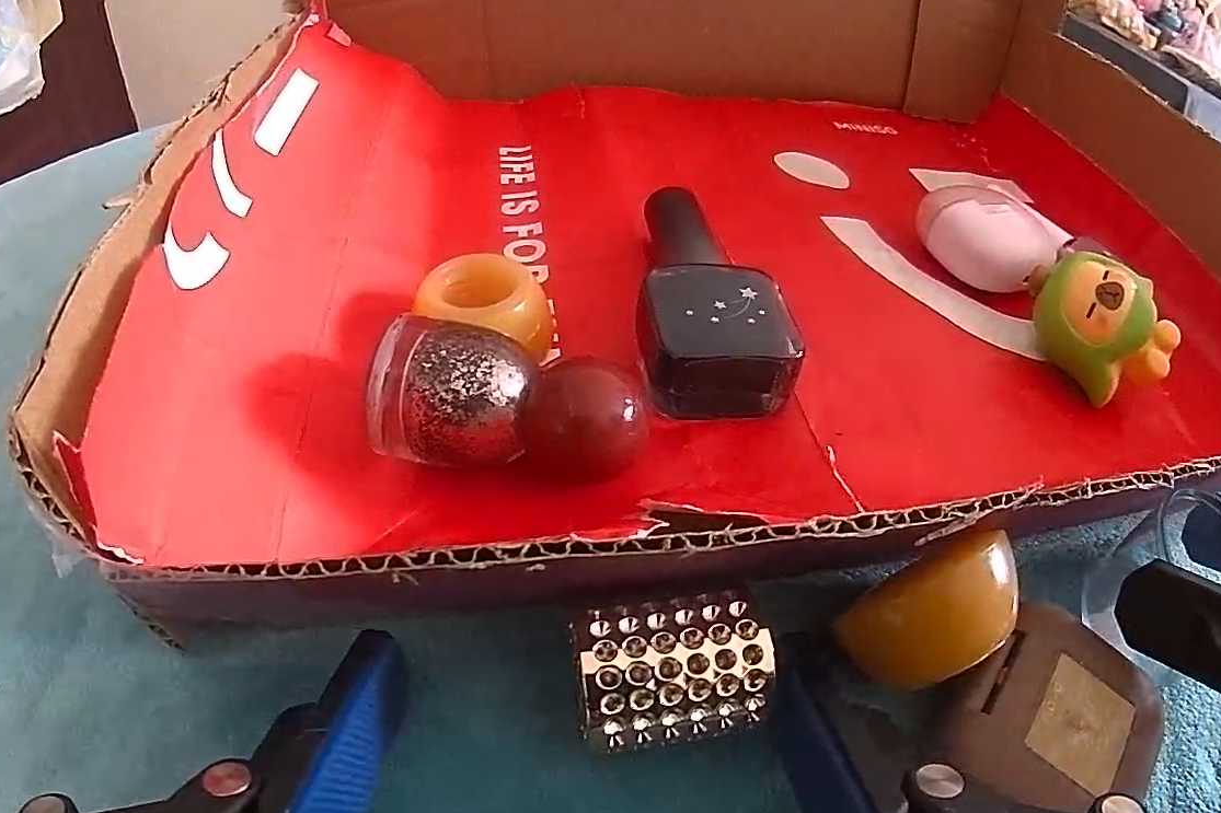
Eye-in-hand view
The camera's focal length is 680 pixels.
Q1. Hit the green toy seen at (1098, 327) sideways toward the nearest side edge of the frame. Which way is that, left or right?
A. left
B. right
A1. B

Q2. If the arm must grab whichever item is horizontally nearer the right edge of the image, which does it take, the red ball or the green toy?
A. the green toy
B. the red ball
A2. A

